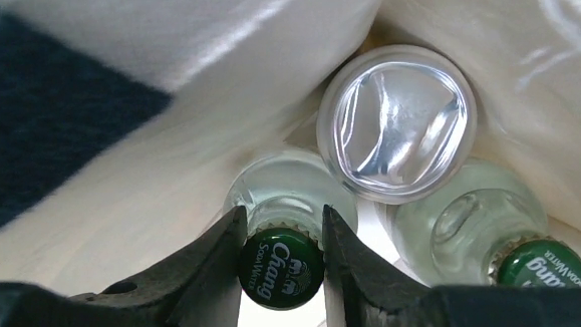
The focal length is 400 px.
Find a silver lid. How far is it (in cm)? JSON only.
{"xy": [397, 118], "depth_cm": 13.1}
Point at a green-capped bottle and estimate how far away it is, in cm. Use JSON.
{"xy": [284, 189], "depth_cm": 15.7}
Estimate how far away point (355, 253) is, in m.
0.097
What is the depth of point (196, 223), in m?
0.242
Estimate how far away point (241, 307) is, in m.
0.301
